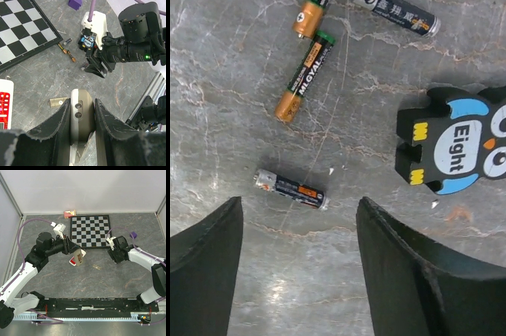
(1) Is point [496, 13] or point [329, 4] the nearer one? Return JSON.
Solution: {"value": "point [329, 4]"}
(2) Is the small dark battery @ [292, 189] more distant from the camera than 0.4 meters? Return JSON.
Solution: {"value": false}
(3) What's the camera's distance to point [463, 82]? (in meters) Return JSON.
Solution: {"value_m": 0.176}
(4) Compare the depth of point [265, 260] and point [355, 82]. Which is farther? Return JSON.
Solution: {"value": "point [265, 260]"}
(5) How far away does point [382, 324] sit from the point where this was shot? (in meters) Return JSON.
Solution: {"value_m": 0.103}
